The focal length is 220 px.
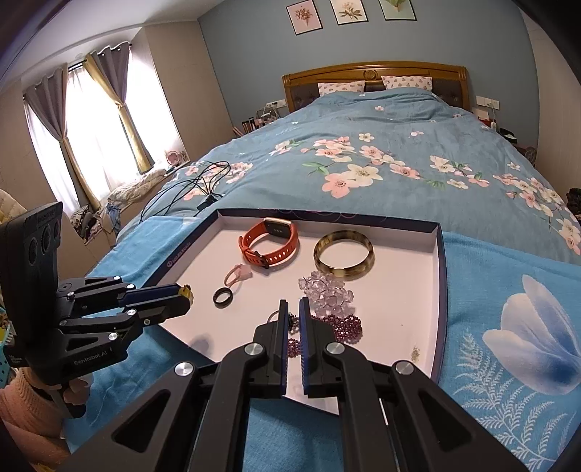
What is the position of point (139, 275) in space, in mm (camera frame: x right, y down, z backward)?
(-238, 38, -289)

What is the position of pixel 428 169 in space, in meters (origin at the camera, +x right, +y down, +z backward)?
(0.392, -0.236, -0.520)

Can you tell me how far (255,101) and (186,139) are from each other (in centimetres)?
92.1

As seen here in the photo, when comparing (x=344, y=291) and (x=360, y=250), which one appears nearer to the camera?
(x=344, y=291)

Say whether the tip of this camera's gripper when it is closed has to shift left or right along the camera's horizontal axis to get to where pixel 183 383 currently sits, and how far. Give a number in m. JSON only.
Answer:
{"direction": "left", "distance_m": 0.037}

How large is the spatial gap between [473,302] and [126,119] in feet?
9.224

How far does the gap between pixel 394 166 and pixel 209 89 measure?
8.783 feet

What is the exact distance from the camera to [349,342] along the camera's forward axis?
0.158 meters

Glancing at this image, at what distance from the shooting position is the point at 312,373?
2.80 inches

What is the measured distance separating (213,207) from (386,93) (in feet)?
5.346

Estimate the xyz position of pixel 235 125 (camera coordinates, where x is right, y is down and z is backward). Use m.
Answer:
(-0.733, -1.651, -2.535)

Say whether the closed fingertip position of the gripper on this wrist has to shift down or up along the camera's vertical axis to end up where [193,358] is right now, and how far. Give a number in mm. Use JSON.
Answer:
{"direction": "down", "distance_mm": 62}

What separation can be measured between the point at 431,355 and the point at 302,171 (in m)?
0.476

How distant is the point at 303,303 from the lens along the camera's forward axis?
0.379 feet

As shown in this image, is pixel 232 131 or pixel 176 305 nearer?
pixel 176 305

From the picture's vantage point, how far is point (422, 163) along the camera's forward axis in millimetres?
560

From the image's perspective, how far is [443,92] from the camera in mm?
1150

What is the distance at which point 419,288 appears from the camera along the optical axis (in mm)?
175

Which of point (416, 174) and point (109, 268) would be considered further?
point (416, 174)

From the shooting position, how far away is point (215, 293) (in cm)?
22.5

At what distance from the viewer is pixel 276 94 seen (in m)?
2.022

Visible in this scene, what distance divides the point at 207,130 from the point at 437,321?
2.821 m

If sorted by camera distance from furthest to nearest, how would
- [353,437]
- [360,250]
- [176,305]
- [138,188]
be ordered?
[138,188], [360,250], [176,305], [353,437]

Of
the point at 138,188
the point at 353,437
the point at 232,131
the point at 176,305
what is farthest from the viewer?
the point at 232,131

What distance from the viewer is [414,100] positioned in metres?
1.148

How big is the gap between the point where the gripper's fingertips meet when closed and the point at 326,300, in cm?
6.0

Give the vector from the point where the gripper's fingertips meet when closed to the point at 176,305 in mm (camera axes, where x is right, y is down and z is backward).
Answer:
(-92, 6, -26)
